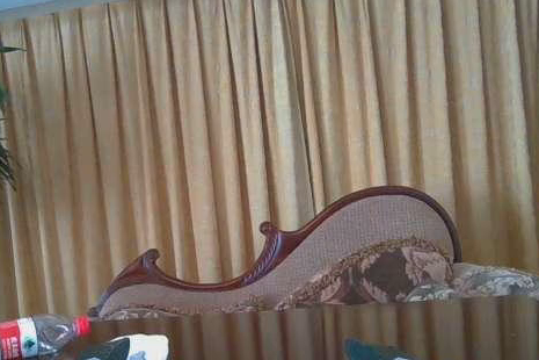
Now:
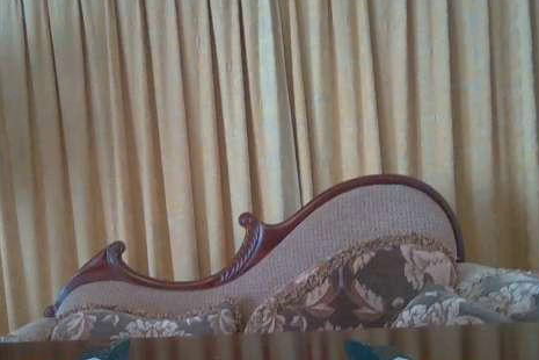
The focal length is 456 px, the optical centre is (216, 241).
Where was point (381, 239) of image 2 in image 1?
[385, 243]
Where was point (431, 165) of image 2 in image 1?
[432, 176]
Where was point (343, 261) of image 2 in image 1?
[352, 262]
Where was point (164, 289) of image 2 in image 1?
[194, 290]
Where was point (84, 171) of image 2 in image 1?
[117, 187]
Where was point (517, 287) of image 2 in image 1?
[500, 280]
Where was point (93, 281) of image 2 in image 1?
[131, 284]
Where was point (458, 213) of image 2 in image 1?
[457, 218]
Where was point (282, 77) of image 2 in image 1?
[295, 99]
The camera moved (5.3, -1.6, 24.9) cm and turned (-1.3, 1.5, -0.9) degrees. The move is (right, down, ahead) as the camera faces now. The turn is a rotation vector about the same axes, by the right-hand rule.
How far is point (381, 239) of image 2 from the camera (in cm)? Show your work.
In image 1: (385, 243)
Lens distortion: small
Corrected for the turn = (385, 243) rotated by (1.3, -1.5, 0.9) degrees = (372, 235)
Disparity in x = 372 − 381 = -9 px, too small to triangulate
Depth by eye ≈ 150.3 cm
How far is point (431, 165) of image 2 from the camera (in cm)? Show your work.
In image 1: (432, 176)
Lens distortion: small
Corrected for the turn = (432, 176) rotated by (1.3, -1.5, 0.9) degrees = (419, 170)
Disparity in x = 419 − 431 = -12 px
Pixels from centre = 419 − 216 = 203 px
Depth = (focal length × move right − pixels from centre × move ahead) / disparity = (456 × 5.3 − 203 × 24.9) / (-12) = (2416.8 − 5054.7) / (-12) = -2637.9 / (-12) = 219.8 cm
